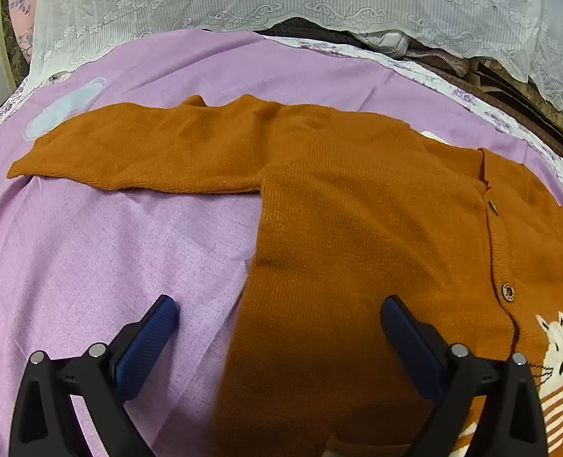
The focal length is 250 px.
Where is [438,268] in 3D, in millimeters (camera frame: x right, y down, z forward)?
(83, 21, 111)

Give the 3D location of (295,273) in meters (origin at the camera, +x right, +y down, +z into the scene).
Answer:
(0.006, 0.019, 0.107)

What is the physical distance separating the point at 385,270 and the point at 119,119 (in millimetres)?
229

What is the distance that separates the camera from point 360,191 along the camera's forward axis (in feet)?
0.397

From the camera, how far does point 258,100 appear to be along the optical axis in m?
0.192

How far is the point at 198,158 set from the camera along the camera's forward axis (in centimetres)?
14.6

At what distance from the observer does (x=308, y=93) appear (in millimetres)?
234

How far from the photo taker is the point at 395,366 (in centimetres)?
8.5

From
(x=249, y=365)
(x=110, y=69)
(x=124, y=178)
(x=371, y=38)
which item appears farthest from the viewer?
(x=371, y=38)

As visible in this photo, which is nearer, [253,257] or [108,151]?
[253,257]

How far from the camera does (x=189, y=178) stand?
13.4 cm

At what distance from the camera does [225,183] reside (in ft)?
0.438

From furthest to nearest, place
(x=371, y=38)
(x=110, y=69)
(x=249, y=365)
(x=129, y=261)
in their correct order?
(x=371, y=38) > (x=110, y=69) > (x=129, y=261) > (x=249, y=365)

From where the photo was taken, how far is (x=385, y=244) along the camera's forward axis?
0.114 meters

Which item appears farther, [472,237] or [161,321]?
[472,237]

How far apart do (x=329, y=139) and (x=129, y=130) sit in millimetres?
158

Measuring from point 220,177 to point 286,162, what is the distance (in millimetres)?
38

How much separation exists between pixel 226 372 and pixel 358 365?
0.173 feet

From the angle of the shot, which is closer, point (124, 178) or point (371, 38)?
point (124, 178)

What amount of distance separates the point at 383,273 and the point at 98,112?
0.267 meters

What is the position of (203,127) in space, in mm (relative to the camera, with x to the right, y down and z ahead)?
(-59, -76, 168)

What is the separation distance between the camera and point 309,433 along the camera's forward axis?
0.068 metres

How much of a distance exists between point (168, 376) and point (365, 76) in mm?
355
